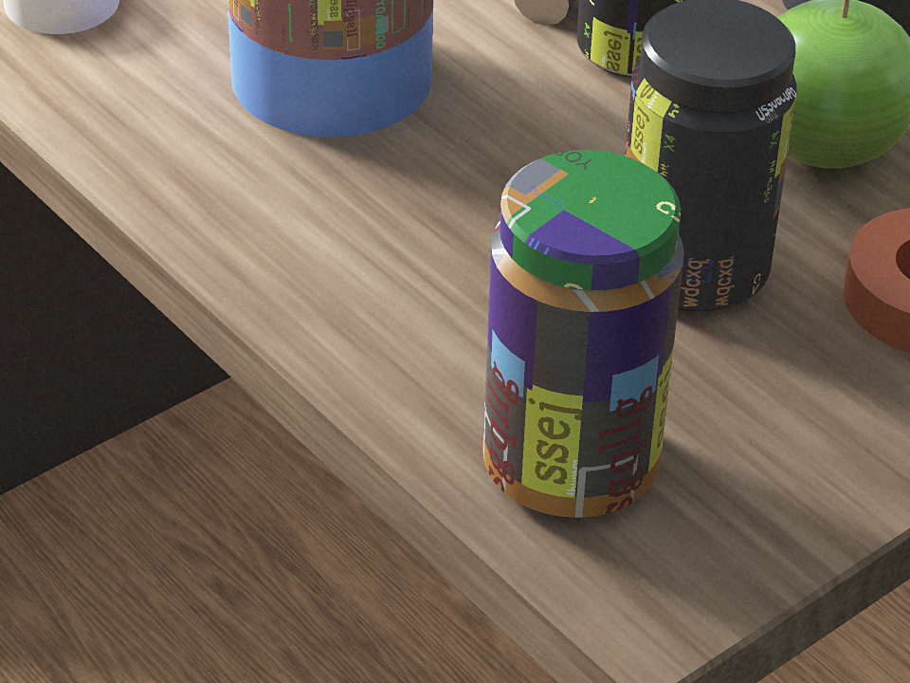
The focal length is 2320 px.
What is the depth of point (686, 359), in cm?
88.9
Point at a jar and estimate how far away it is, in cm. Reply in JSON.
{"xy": [717, 138], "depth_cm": 84.5}
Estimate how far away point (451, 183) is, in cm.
96.6
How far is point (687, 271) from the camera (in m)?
0.889
